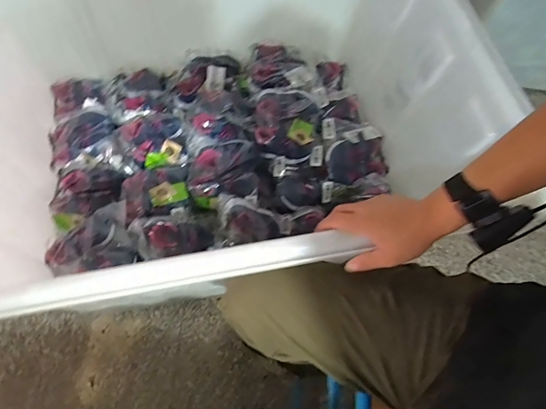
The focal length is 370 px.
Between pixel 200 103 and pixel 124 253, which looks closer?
pixel 124 253

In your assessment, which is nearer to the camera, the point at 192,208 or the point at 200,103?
the point at 192,208

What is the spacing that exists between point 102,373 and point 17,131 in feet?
2.202

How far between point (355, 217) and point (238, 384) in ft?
2.373

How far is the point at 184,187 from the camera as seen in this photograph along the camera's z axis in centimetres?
80.2

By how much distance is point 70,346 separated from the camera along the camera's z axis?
978 mm

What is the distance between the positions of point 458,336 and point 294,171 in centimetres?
54.1

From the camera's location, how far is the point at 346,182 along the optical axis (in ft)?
3.016

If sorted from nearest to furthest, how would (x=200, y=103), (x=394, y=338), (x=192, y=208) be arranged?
(x=394, y=338) < (x=192, y=208) < (x=200, y=103)

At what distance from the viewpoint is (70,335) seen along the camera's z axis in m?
0.988

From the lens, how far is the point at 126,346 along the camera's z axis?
1.003 m

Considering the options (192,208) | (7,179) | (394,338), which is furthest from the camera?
(192,208)

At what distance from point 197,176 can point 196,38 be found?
0.395 metres

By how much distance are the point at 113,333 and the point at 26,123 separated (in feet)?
1.976

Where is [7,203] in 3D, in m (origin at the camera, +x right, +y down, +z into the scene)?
(-0.515, -0.002, 0.664)

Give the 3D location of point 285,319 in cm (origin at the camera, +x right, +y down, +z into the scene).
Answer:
(1.5, 15.8, 50.7)

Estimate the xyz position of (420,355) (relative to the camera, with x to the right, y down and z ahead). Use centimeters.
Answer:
(18.3, 19.1, 48.0)

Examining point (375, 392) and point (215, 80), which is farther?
point (215, 80)

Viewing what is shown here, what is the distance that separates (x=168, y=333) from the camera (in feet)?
3.409

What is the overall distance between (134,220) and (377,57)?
0.672 meters

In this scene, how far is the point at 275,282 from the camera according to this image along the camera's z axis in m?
0.517

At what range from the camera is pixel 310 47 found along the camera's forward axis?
104.4 centimetres

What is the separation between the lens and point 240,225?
0.775 m
